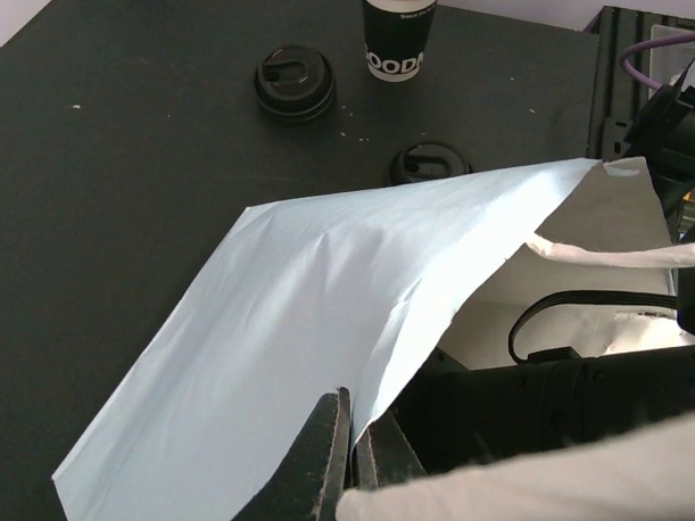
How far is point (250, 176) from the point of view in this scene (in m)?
0.454

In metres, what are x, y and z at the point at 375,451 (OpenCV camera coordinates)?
(0.004, 0.028, 0.066)

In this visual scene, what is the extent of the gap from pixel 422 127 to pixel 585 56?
238 millimetres

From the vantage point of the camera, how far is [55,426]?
343mm

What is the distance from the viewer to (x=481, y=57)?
536 mm

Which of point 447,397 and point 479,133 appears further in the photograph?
point 479,133

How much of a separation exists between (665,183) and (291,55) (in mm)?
374

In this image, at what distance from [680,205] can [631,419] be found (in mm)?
422

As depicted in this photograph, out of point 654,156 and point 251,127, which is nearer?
point 654,156

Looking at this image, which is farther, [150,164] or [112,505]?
[150,164]

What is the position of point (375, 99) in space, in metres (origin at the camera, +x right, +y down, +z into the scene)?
(0.032, -0.182, 0.504)

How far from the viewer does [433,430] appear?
15.1 centimetres

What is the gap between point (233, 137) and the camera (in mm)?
481

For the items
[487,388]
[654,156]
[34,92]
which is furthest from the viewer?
[34,92]

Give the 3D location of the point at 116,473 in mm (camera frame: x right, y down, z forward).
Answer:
(-153, 141, 291)

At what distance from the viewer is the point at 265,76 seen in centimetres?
46.6

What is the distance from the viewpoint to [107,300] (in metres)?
0.392

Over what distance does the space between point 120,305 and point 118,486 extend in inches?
6.33

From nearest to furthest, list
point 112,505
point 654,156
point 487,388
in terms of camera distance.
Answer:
point 487,388
point 112,505
point 654,156

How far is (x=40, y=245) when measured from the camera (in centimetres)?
42.1

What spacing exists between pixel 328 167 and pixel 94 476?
329 mm

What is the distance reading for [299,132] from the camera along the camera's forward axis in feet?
1.582
